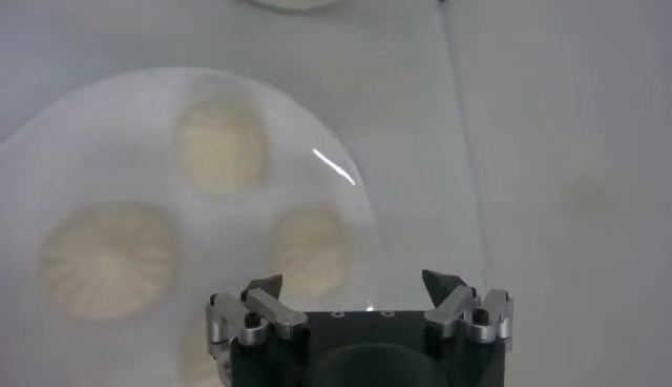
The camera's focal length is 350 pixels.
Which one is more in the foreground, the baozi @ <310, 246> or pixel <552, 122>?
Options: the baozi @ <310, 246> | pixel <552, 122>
the baozi @ <310, 246>
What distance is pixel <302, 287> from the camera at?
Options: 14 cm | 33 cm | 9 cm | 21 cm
33 cm
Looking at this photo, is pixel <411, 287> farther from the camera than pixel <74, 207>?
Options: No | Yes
Yes
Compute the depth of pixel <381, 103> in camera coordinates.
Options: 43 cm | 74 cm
43 cm
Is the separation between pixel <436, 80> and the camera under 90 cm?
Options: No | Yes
Yes
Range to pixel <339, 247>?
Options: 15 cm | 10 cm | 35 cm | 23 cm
35 cm
